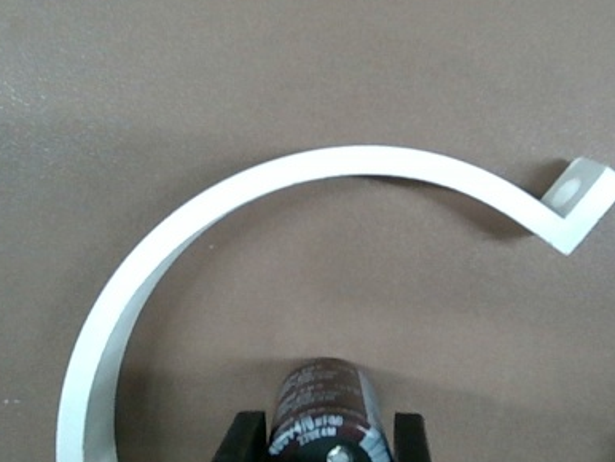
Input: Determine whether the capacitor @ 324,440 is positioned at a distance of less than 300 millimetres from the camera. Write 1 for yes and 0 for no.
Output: 1
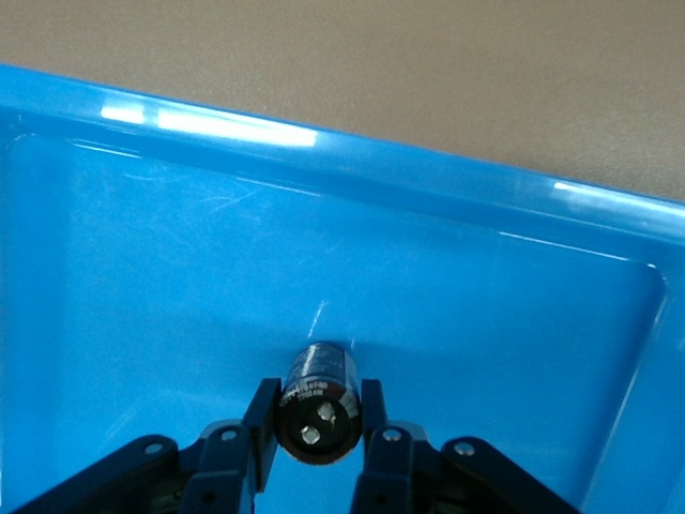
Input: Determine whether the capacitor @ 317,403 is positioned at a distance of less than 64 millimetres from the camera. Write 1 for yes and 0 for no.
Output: 0
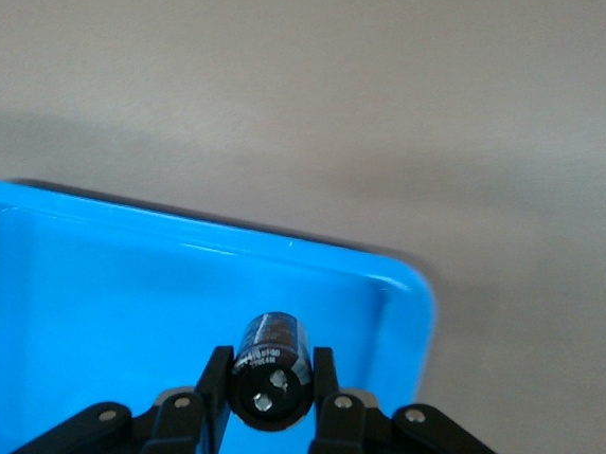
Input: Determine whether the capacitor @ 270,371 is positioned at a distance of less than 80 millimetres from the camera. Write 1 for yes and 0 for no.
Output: 0
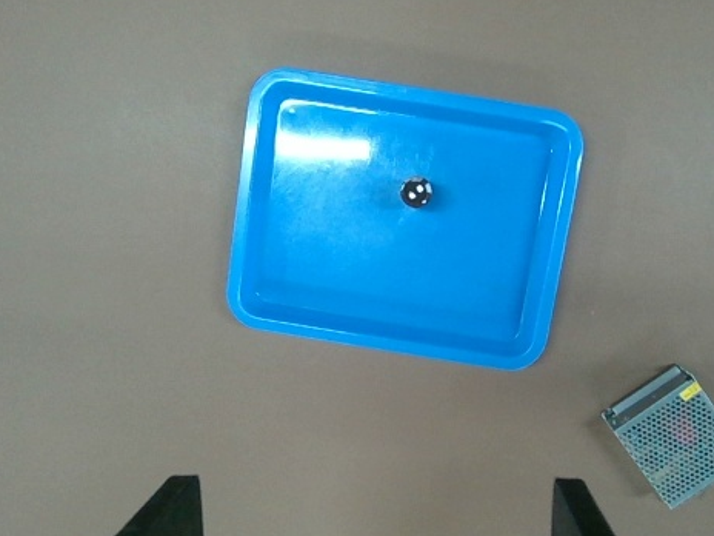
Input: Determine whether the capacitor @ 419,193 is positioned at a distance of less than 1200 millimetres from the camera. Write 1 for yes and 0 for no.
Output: 1
